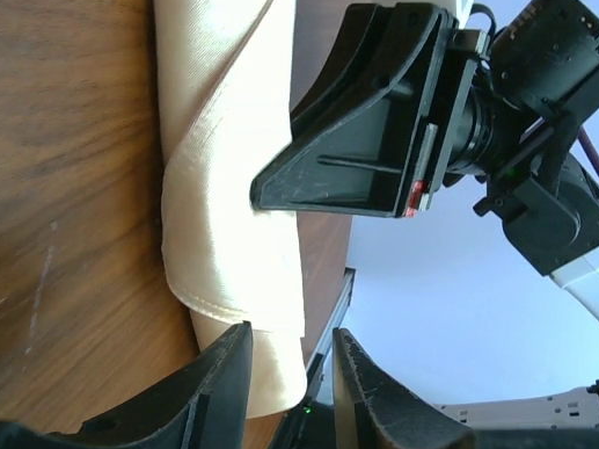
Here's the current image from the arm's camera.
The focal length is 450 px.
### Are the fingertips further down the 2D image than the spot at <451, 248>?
yes

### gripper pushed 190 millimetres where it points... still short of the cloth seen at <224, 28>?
no

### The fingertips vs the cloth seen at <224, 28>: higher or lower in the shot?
lower

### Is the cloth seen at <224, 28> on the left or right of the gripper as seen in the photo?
left

